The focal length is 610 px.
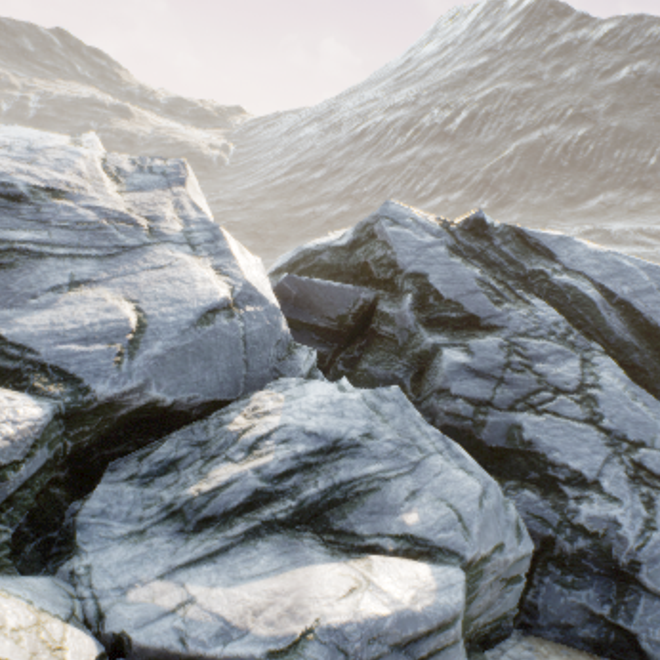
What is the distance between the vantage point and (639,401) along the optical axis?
13519 mm

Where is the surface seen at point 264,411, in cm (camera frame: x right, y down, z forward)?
(-122, 149, 1133)

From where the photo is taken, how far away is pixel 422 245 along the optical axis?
55.6 feet

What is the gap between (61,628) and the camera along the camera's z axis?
707 centimetres

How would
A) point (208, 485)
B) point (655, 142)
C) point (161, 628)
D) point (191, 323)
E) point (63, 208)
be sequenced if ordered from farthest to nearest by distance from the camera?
point (655, 142)
point (63, 208)
point (191, 323)
point (208, 485)
point (161, 628)

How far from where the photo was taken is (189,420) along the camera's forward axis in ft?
36.6

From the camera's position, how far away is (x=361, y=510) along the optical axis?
9.54 metres

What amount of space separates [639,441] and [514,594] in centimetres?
438

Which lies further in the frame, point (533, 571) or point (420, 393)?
point (420, 393)

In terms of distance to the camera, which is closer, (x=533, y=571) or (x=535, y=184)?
(x=533, y=571)

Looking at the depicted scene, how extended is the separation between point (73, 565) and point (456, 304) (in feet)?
34.1

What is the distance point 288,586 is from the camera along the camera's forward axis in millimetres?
7902

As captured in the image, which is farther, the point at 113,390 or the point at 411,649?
the point at 113,390

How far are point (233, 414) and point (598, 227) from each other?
2064 inches

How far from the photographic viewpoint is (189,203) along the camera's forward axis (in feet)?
50.9

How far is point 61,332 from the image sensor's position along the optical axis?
10.4 m

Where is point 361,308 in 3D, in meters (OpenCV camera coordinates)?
(0.85, -0.61, 16.57)

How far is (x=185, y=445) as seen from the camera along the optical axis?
10517 millimetres

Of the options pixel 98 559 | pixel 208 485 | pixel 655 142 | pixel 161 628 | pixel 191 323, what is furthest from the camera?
pixel 655 142

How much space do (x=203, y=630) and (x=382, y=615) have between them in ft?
7.03

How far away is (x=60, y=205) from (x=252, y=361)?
570cm

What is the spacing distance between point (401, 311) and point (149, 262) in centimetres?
632

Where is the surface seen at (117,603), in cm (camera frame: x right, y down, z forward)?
(-270, 346, 781)
